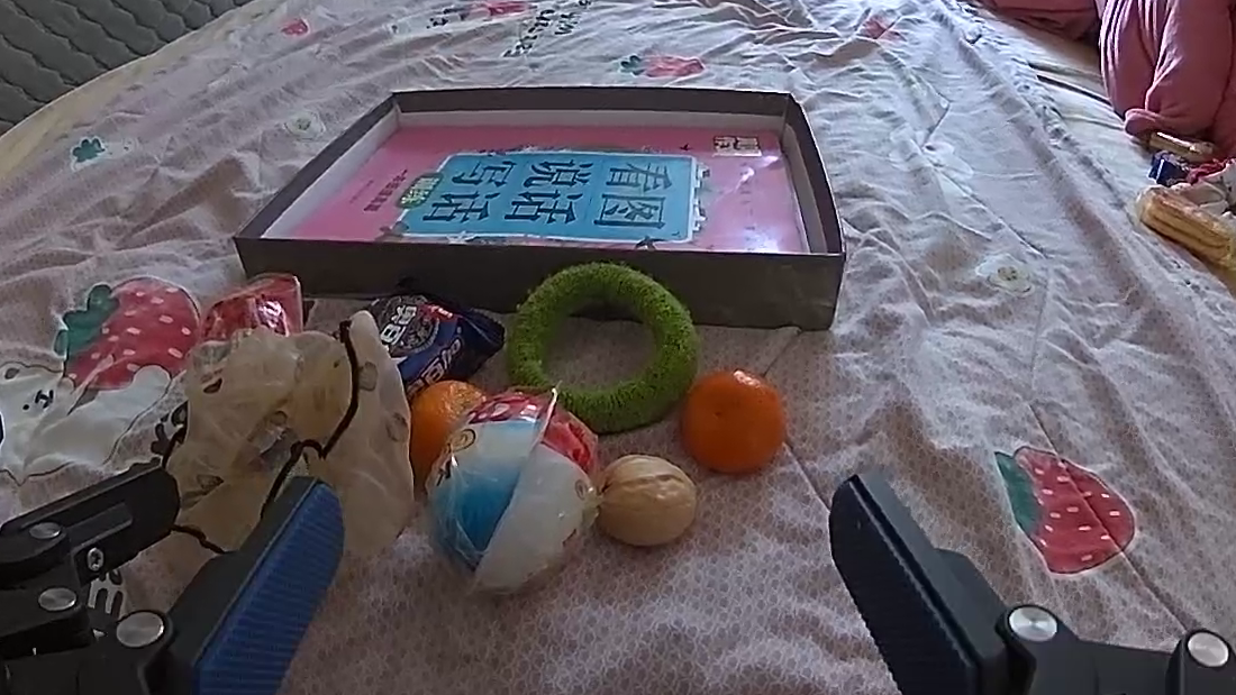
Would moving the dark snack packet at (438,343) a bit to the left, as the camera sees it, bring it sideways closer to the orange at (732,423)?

No.

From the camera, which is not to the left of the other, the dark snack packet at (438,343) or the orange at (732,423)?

The orange.

